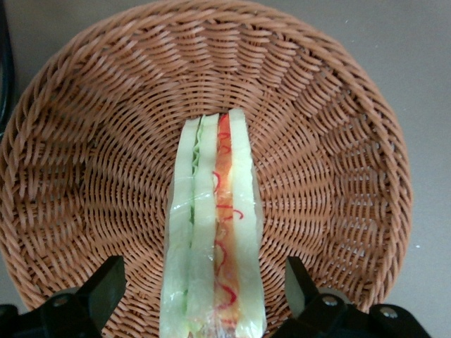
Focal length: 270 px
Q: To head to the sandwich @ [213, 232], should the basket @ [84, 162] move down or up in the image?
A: Down.
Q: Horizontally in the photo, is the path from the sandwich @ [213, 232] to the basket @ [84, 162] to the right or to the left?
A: Left.
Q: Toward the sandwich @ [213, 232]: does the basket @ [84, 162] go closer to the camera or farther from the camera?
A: Closer.
